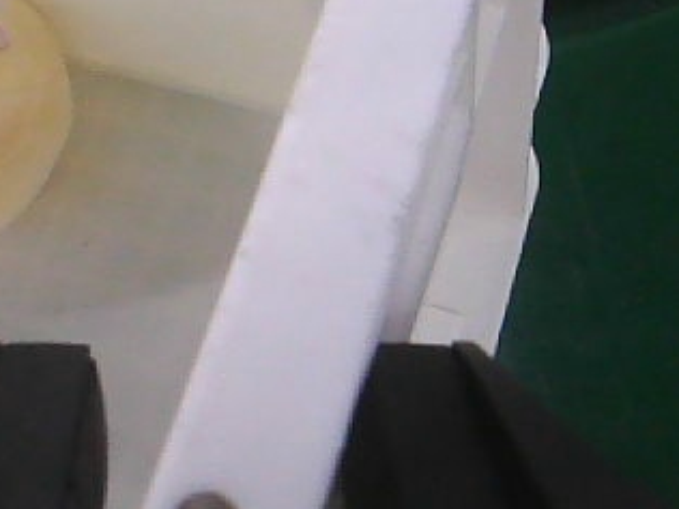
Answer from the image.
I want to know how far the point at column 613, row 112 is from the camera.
0.454 metres
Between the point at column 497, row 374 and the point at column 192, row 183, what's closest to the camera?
the point at column 497, row 374
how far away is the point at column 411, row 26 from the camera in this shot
0.108 metres
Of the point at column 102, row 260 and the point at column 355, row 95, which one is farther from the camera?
the point at column 102, row 260
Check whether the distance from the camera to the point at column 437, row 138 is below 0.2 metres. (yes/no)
yes
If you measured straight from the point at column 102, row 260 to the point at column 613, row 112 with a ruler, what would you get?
0.237 metres
